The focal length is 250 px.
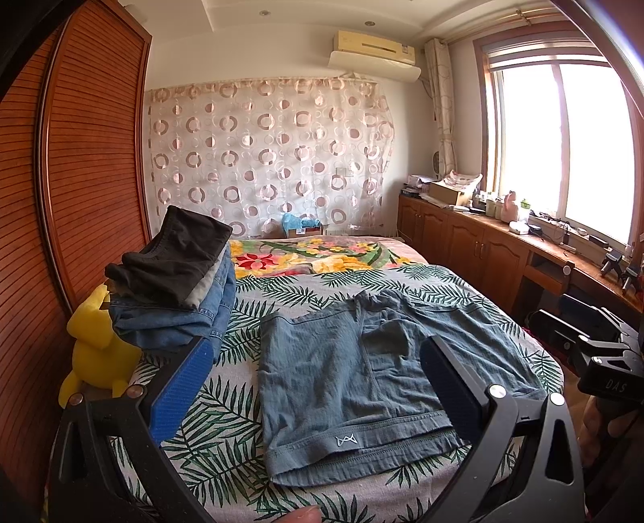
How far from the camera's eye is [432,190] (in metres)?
1.959

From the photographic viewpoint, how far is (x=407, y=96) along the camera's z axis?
6.397 ft

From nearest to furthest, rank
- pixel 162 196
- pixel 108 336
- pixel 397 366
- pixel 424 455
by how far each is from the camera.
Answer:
pixel 424 455 → pixel 397 366 → pixel 108 336 → pixel 162 196

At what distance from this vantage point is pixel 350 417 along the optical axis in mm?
251

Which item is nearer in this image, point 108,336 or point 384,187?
point 108,336

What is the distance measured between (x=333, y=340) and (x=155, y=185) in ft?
7.718

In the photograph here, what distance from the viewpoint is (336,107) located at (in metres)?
1.916

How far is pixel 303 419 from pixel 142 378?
240 millimetres

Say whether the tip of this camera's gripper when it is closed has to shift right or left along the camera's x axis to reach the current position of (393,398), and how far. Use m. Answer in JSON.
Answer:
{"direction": "right", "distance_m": 0.097}

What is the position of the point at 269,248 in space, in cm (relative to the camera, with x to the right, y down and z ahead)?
(-27.7, -13.6, 146.9)

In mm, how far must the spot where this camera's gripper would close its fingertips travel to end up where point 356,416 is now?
186

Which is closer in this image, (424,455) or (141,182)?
(424,455)

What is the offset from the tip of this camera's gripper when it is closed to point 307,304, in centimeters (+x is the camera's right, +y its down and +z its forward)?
(-1.6, 2.9, 34.8)

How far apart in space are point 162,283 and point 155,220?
2256 mm

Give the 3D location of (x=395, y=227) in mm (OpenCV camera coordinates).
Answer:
(839, -453, 2493)

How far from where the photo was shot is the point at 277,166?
81.22 inches

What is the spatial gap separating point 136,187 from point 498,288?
2.214 metres

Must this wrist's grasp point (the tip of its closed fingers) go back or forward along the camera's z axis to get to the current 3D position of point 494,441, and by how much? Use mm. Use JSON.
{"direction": "back", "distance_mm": 89}

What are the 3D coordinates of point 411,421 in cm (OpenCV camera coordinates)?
(11.2, 17.5, 23.6)

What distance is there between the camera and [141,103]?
0.830 metres

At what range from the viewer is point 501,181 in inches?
63.11

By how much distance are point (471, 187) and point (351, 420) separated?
83.92 inches

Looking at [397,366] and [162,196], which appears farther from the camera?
[162,196]

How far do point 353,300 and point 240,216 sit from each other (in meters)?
1.942

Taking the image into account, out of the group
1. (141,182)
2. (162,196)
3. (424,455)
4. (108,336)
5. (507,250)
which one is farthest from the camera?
(162,196)

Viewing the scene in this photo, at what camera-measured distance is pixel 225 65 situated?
1.563 m

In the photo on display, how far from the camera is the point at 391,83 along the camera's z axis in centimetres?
187.3
